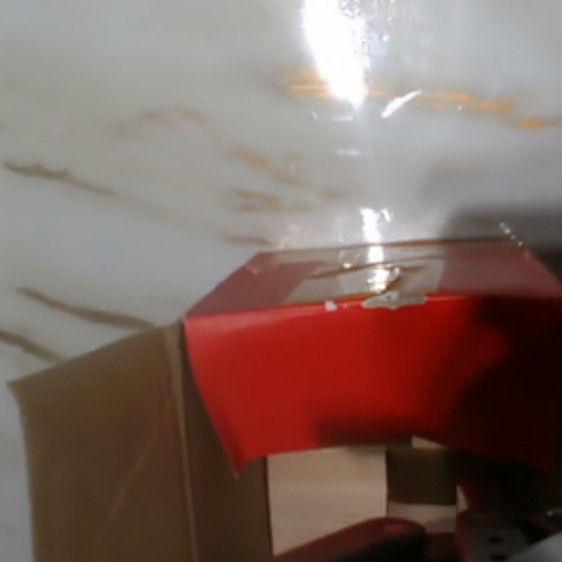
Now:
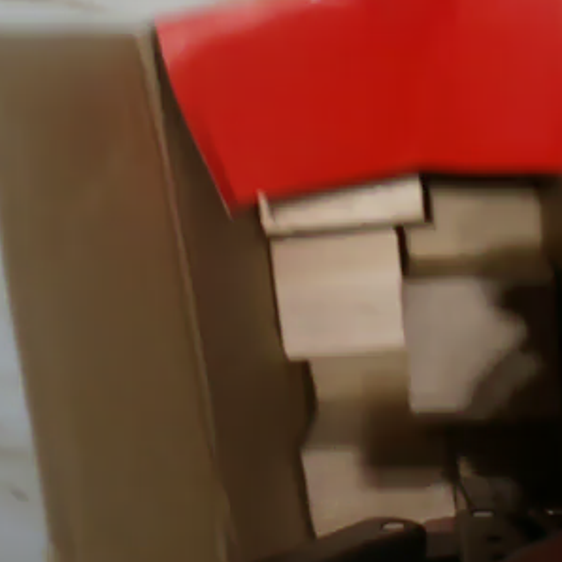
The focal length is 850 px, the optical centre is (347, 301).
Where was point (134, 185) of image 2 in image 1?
[154, 475]
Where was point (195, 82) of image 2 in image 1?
[215, 373]
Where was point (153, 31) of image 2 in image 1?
[182, 328]
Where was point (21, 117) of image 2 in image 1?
[61, 456]
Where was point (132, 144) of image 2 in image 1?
[155, 436]
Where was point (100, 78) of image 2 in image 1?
[132, 390]
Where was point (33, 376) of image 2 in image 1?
out of view
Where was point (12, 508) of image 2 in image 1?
out of view
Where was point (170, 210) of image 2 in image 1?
[184, 482]
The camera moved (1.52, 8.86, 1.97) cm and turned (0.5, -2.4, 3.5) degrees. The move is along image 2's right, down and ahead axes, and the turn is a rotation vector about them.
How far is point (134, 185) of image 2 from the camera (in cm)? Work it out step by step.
Match in image 1: (154, 475)
Lens distortion: small
With the camera's turn undone = (154, 475) rotated by (-0.5, 2.4, -3.5) degrees = (202, 492)
Disparity in y = 492 − 185 = 307 px
Pixels from centre = 492 − 301 = 191 px
Depth = (focal length × move down − pixels from centre × move ahead) ÷ disparity = (850 × 8.86 − 191 × 1.97) ÷ 307 = (7531 − 376.27) ÷ 307 = 7154.73 ÷ 307 = 23.3 cm
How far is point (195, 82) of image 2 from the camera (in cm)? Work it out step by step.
Match in image 1: (215, 373)
Lens distortion: small
With the camera's turn undone = (215, 373) rotated by (-0.5, 2.4, -3.5) degrees = (256, 387)
Disparity in y = 387 − 82 = 305 px
Pixels from centre = 387 − 301 = 86 px
Depth = (focal length × move down − pixels from centre × move ahead) ÷ disparity = (850 × 8.86 − 86 × 1.97) ÷ 305 = (7531 − 169.42) ÷ 305 = 7361.58 ÷ 305 = 24.1 cm
